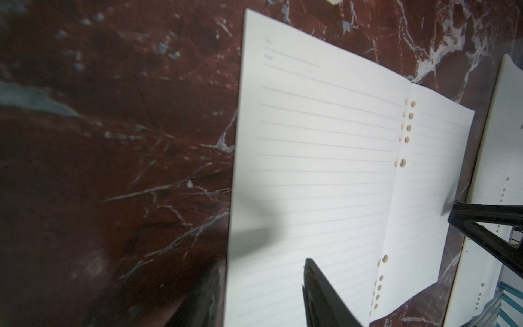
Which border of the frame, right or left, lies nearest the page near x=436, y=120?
Right
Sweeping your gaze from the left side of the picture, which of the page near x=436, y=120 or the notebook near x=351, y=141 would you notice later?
The page
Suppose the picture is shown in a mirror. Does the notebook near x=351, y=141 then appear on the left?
Yes
